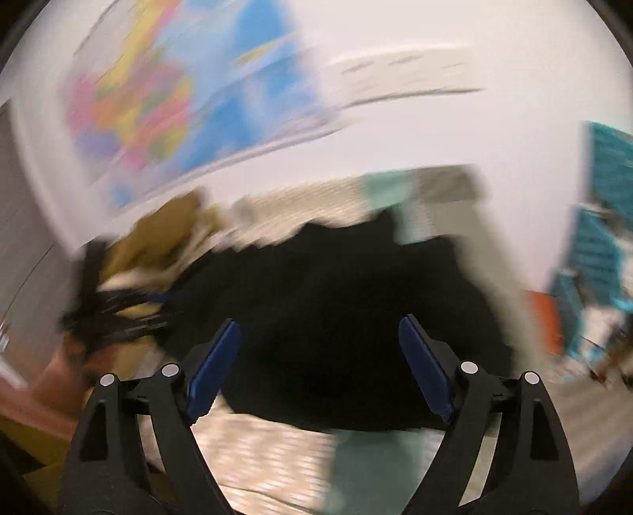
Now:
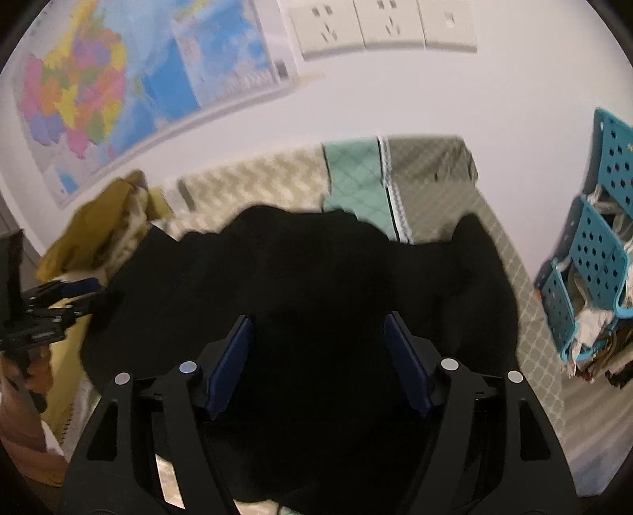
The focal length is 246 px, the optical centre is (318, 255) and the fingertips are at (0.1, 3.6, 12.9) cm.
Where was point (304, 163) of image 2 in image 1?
[351, 188]
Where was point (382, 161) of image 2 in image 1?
[412, 185]
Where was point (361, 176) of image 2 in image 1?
[395, 197]
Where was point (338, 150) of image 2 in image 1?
[377, 177]
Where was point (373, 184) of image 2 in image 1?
[405, 203]
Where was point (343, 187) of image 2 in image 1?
[382, 206]
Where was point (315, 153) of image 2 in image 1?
[360, 180]
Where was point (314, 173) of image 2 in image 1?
[360, 195]
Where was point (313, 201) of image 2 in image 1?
[359, 217]
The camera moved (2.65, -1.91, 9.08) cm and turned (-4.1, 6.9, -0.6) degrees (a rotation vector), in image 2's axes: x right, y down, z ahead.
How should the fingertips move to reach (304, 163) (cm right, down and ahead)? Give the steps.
In image 1: (351, 188)
Lens distortion: too large to triangulate
Estimated depth ≈ 33.8 cm
Right of the camera ≈ -2.0 cm
Down from the camera ≈ -13.3 cm
Offset = (right, down, depth) - fingertips = (-2.0, -13.3, 33.8) - (0.1, 3.6, 12.9) = (-2.1, -16.9, 20.9) cm
Between the fingers? no
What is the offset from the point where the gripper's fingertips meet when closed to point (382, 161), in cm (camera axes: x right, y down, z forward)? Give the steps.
In image 1: (412, 185)
Lens distortion: small
With the camera's turn undone = (412, 185) rotated by (4.1, -6.9, 0.6) degrees = (382, 169)
Shift in y = 169 - 161 = 8 px, too small to triangulate
Estimated depth ≈ 31.4 cm
Right of the camera ≈ 8.9 cm
Down from the camera ≈ -13.0 cm
Offset = (right, down, depth) - fingertips = (8.9, -13.0, 31.4) - (0.1, 3.6, 12.9) = (8.8, -16.6, 18.5) cm
Between the fingers? no
